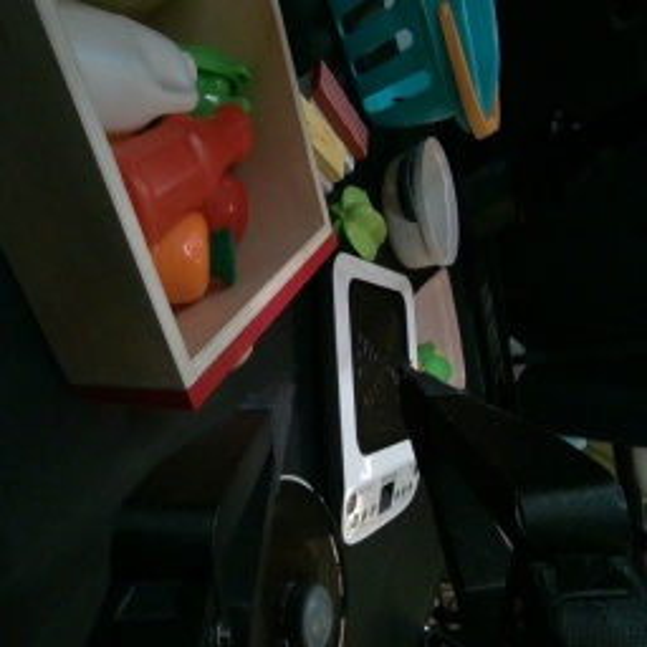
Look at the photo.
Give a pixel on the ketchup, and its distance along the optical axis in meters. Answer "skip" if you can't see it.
(188, 165), 0.147 m
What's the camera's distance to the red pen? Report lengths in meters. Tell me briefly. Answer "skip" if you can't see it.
skip
